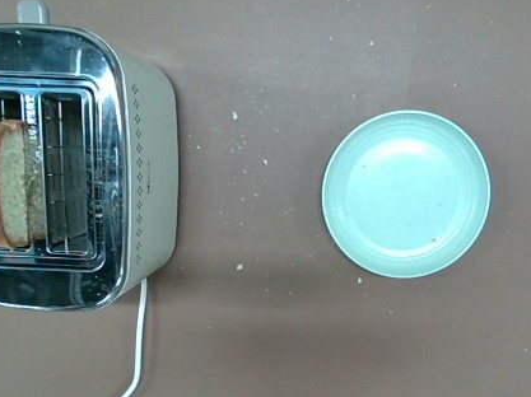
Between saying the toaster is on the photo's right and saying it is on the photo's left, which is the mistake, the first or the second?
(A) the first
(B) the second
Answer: (A)
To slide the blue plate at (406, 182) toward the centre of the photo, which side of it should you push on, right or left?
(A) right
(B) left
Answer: (A)
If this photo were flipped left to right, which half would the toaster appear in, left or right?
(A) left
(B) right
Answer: (B)
